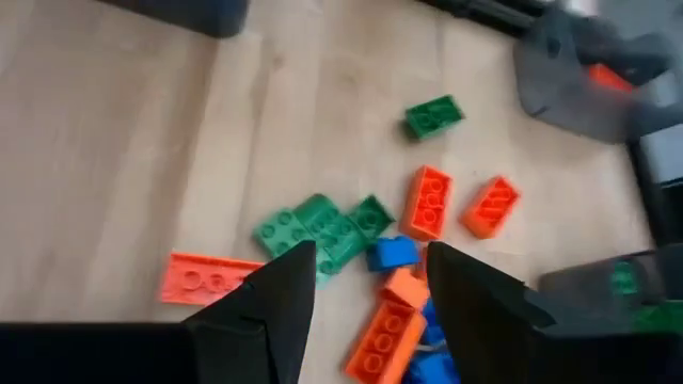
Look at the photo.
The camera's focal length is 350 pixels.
### Tell me if the small blue block at pixel (393, 253) is beyond 0.5 m from the camera.
no

### Pixel (278, 34) and the orange block at pixel (382, 339): which is further from the camera?
pixel (278, 34)

### Tell me how far into the scene pixel (478, 17) sits, measured from the camera. Give it in metres. Just the number.
0.452

### Can you tell how far pixel (318, 191) is from the camera? Give it in metres. Just the number.
0.301

